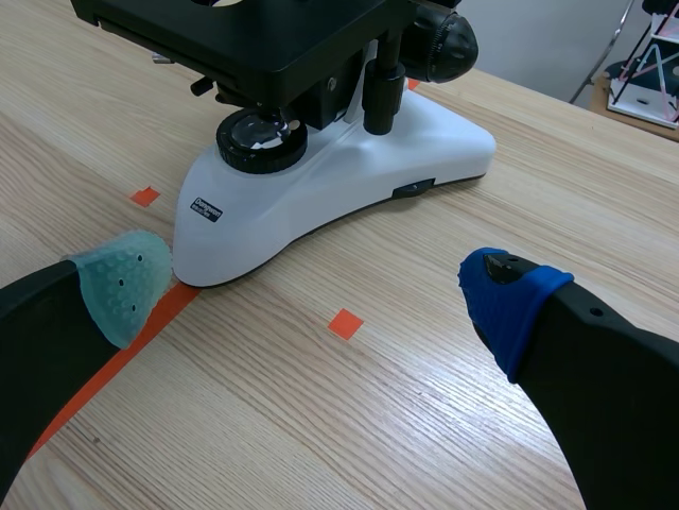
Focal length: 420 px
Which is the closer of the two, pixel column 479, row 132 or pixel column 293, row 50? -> pixel column 293, row 50
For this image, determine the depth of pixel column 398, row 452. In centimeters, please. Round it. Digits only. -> 26
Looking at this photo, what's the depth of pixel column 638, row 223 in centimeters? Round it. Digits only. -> 38
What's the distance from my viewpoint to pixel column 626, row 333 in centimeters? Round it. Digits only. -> 7
